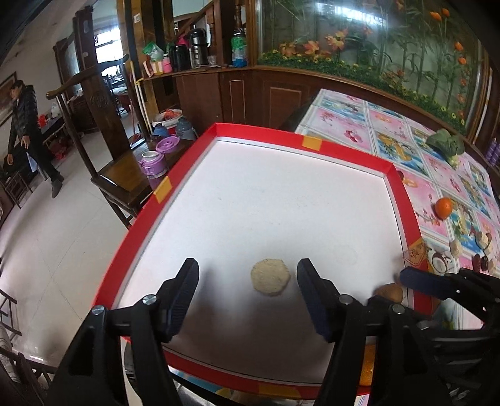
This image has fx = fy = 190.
Operator: What does the pale round biscuit measure across? A rough figure will do. Tell me briefly.
Robot: I'd estimate 0.03 metres.
Operator: Let me know the depth of the pale round biscuit. A rough figure will do. Tell me briefly.
Robot: 0.13 metres from the camera.
